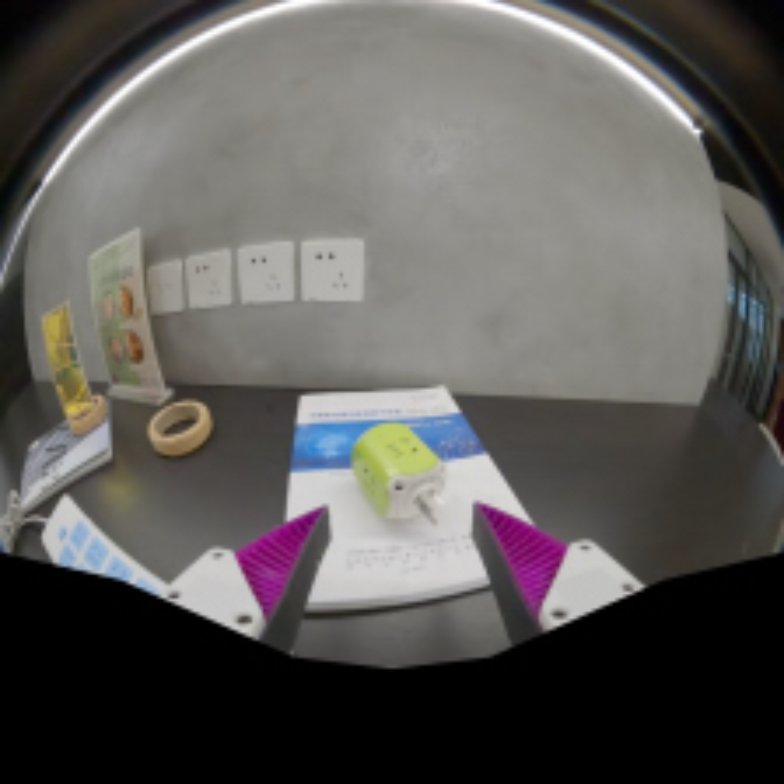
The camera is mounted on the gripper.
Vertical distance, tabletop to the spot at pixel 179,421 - 0 millimetres
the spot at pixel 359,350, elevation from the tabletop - 68 millimetres
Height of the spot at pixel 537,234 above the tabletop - 265 millimetres
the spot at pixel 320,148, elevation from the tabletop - 372 millimetres
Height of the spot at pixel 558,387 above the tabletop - 20 millimetres
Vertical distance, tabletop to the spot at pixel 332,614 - 0 millimetres
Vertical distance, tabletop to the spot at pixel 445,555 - 20 millimetres
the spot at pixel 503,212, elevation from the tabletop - 287 millimetres
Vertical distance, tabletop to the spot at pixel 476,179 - 331 millimetres
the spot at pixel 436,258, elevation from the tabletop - 208 millimetres
